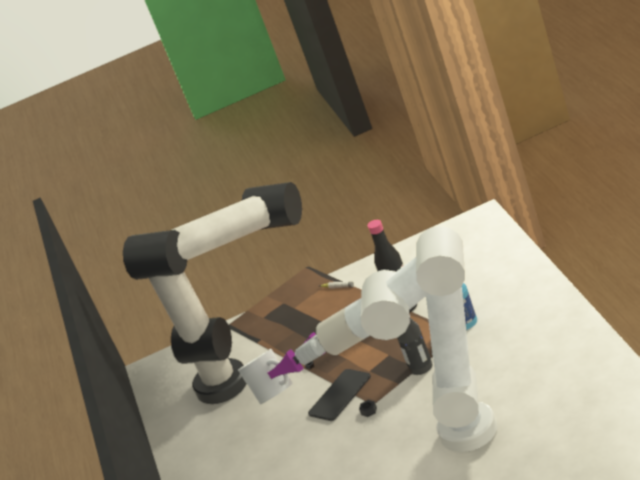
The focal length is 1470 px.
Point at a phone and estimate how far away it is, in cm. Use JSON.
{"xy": [339, 395], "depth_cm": 309.3}
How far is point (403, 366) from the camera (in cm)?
311.8
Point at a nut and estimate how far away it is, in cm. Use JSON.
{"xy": [368, 408], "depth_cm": 301.3}
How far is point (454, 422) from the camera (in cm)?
280.2
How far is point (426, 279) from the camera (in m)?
2.62
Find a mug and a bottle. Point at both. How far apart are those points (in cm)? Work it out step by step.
Mug: at (262, 379), depth ≈ 279.2 cm
Bottle: at (415, 349), depth ≈ 304.1 cm
Gap in the image plane ≈ 31.0 cm
Depth gap = 304.1 − 279.2 = 24.9 cm
Distance = √(gap in the image plane² + depth gap²) = √(31.0² + 24.9²) = 39.8 cm
